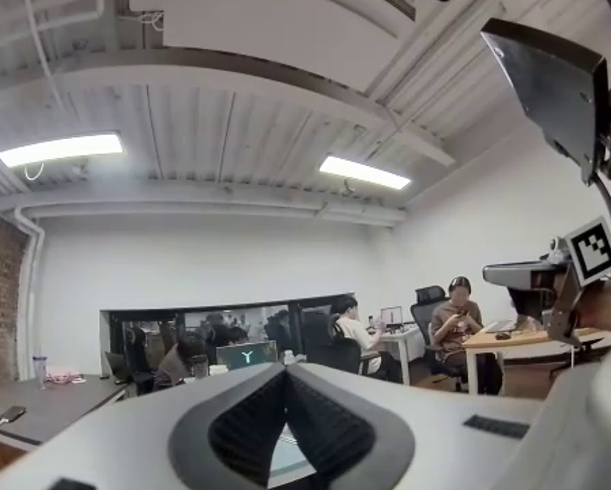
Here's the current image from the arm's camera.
**What distance is the surface at (344, 138) from the camera at (cm)?**
224 centimeters

**Estimate the real-world distance between the surface at (248, 218) and the surface at (315, 260). Answer in cm.**
116 centimeters

**camera-to-surface at (248, 218) minus camera-to-surface at (350, 357) (cm)?**
193 centimeters

**The surface at (204, 319) and the surface at (315, 260): how much farther off is the second one (cm)?**
87 centimeters

